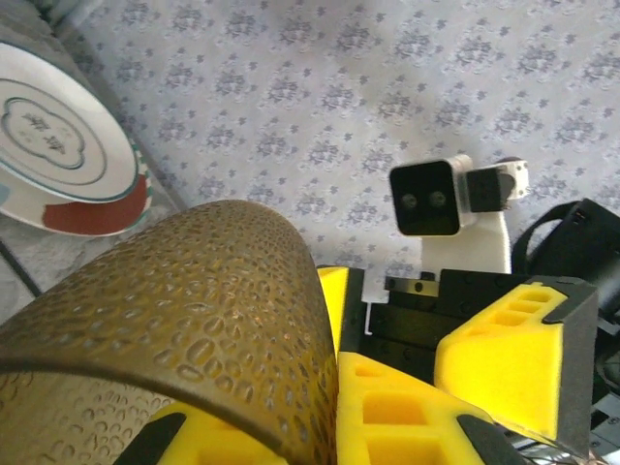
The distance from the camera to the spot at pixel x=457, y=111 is 56.2cm.
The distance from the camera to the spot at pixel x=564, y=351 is 11.7cm.
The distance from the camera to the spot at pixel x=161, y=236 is 7.9cm.
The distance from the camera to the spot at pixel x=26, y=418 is 8.2cm.
